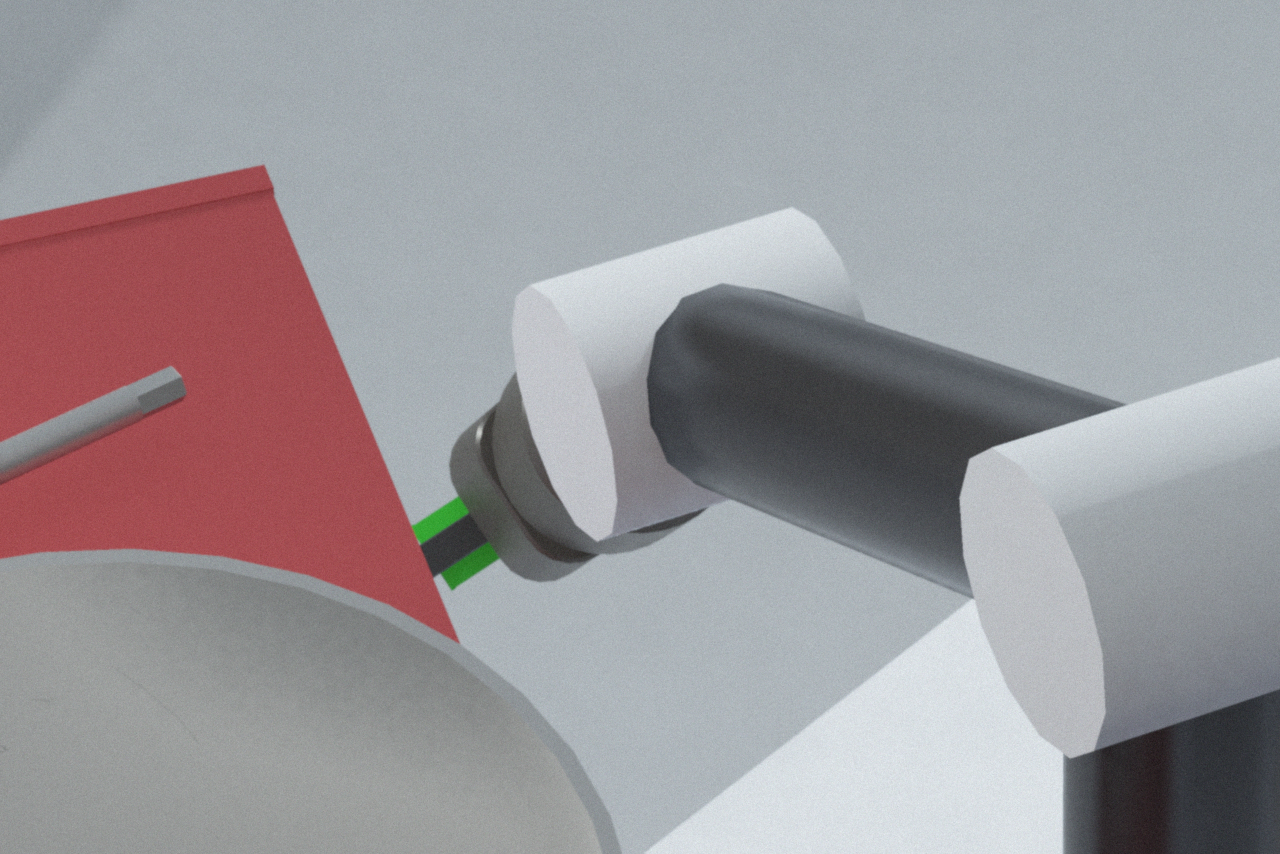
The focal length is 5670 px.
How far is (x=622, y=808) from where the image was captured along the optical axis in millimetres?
2869

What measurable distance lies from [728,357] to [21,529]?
395mm

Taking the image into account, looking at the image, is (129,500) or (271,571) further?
(129,500)

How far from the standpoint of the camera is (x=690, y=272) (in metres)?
1.487

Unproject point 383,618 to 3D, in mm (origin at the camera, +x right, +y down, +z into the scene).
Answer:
(-41, 31, 910)

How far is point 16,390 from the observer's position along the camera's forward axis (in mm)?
1087

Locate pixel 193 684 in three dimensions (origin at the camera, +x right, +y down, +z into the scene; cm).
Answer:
(-7.4, 4.3, 93.7)

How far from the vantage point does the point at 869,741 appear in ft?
6.211

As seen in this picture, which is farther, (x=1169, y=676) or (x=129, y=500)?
(x=1169, y=676)

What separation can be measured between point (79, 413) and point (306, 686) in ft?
0.474

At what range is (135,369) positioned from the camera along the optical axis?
1091mm

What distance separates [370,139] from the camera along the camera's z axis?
3242 millimetres

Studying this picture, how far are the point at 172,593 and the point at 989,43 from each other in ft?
7.901

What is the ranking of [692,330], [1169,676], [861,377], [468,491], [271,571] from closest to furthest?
1. [271,571]
2. [1169,676]
3. [861,377]
4. [692,330]
5. [468,491]

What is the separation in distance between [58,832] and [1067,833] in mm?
380

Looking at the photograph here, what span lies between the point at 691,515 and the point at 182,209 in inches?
18.52

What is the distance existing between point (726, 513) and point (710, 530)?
1.5 centimetres

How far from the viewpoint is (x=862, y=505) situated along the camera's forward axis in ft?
4.406

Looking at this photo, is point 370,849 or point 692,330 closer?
point 370,849

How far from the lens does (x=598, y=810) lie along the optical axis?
2.888ft

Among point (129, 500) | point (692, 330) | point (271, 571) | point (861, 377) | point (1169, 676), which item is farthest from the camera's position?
point (692, 330)

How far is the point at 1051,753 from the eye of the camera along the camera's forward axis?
6.198 ft

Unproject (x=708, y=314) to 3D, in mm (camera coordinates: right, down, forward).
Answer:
(18, -29, 1459)
